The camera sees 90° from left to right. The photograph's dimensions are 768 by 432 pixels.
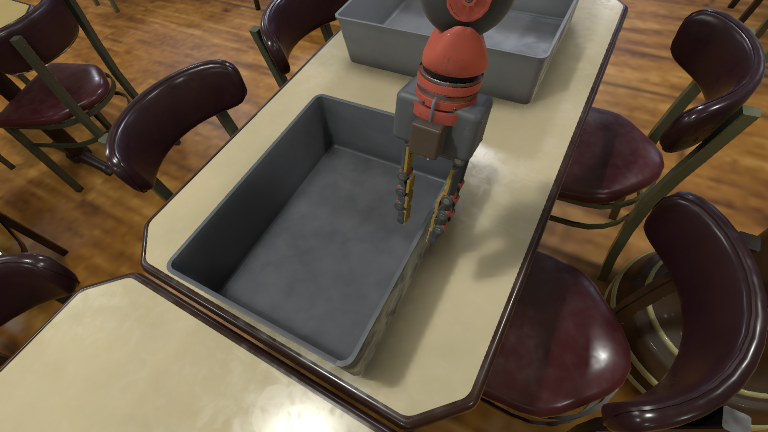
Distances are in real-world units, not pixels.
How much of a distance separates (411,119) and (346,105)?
1.231ft

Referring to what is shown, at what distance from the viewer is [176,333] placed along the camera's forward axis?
2.128ft

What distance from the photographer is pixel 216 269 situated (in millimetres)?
660

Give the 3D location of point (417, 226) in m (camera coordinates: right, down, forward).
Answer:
(0.062, 0.020, 0.713)

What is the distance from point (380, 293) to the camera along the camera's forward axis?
2.121ft

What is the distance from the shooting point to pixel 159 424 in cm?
57.1

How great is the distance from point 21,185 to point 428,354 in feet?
8.026

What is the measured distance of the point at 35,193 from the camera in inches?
76.95

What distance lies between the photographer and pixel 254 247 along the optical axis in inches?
28.53

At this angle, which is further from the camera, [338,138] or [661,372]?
[661,372]

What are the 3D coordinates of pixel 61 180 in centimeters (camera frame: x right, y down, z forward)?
(-167.5, -18.4, 198.8)

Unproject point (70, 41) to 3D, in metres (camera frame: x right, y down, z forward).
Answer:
(-1.172, -0.653, 1.432)

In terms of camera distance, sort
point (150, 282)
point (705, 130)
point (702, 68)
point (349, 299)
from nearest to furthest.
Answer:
point (349, 299)
point (150, 282)
point (705, 130)
point (702, 68)

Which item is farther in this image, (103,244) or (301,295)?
(103,244)

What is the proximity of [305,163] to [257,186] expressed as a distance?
5.25 inches

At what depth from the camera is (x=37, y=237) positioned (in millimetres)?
1582

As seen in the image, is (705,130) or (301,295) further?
(705,130)

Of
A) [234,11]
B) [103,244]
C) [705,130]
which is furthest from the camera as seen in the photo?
[234,11]

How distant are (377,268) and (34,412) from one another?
22.95 inches

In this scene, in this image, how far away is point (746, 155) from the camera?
5.304 ft

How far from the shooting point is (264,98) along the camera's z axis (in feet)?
7.182

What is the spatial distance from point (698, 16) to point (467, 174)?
2.385 feet

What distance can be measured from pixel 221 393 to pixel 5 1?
1904mm
